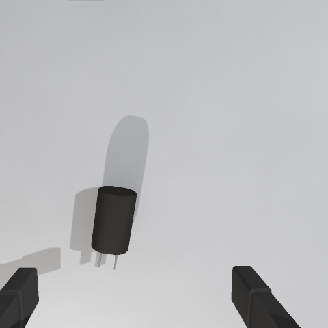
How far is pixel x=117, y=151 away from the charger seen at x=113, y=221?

0.052 m

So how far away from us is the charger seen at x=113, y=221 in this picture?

0.183 m

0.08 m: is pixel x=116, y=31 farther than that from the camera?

yes

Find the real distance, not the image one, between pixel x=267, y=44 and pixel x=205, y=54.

0.045 m

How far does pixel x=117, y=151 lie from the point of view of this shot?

0.196 m

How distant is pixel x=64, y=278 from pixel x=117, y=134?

0.132 m

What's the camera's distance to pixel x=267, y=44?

0.195 m

